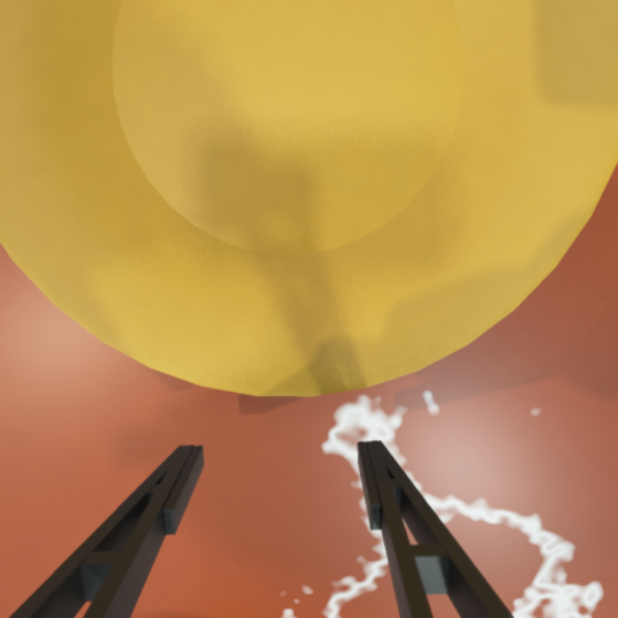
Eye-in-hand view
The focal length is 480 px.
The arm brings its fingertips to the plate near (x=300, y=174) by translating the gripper 0.6 cm to the right, 7.7 cm up and 1.9 cm forward.
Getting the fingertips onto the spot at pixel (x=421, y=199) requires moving 4.0 cm to the right, 7.0 cm up and 1.8 cm forward.
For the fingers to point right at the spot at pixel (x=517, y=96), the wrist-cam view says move up.
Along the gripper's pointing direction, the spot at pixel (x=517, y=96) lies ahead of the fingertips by 1.2 cm.
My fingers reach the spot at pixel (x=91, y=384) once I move 6.3 cm to the left, 1.2 cm up and 2.3 cm forward.
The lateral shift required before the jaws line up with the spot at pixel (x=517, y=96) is 6.3 cm to the right.
